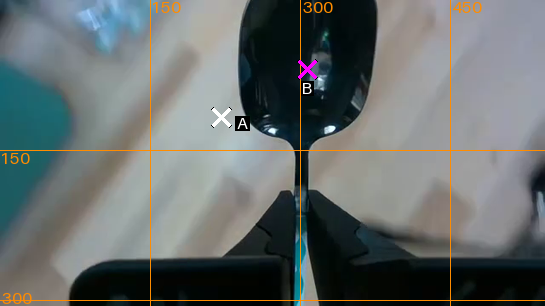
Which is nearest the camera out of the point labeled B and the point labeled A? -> The point labeled B.
